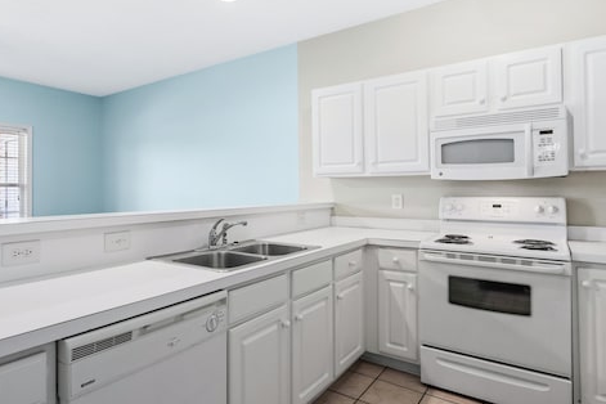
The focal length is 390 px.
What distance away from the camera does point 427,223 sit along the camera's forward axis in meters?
3.05

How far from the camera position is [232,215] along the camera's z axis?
2.33 meters

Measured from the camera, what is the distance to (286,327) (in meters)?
1.87

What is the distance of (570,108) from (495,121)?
0.39 metres

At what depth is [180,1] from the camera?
287 centimetres

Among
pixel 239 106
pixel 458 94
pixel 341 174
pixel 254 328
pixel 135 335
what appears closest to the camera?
pixel 135 335

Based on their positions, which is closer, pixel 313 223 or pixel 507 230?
pixel 507 230

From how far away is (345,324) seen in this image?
2441mm

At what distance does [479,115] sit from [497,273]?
1035 millimetres

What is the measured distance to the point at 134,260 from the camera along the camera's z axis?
182 cm

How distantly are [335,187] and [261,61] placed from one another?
5.21 feet

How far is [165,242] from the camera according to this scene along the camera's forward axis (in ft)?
6.49

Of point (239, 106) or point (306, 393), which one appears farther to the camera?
point (239, 106)

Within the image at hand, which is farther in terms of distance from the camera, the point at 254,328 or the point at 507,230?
the point at 507,230

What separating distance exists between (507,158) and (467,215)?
522 mm

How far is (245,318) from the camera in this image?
1615 mm

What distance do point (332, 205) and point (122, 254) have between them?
6.75 ft

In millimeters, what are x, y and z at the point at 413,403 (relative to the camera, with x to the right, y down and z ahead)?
(618, 1136, 2294)

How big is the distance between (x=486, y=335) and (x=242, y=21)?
292 centimetres

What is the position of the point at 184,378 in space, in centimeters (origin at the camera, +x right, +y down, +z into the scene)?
(-41, 60, 132)

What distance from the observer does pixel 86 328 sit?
3.42ft

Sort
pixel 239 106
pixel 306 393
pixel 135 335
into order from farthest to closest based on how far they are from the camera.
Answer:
pixel 239 106, pixel 306 393, pixel 135 335

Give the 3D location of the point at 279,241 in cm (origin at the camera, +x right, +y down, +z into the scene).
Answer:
(-16, 25, 250)
